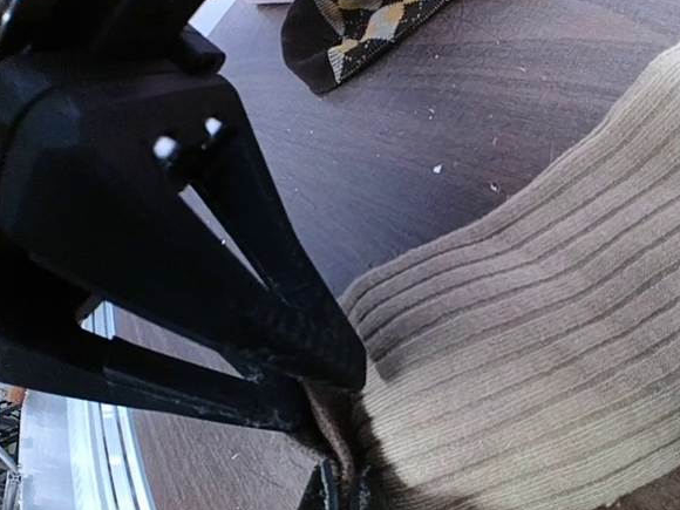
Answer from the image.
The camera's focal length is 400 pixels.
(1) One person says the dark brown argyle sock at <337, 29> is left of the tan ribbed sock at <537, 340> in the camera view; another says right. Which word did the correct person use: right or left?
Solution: left
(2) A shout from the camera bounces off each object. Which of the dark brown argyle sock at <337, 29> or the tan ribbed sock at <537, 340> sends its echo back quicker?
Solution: the tan ribbed sock
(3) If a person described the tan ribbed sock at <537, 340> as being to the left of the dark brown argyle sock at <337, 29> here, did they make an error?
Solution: yes
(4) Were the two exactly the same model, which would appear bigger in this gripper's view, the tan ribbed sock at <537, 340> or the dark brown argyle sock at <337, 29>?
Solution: the tan ribbed sock
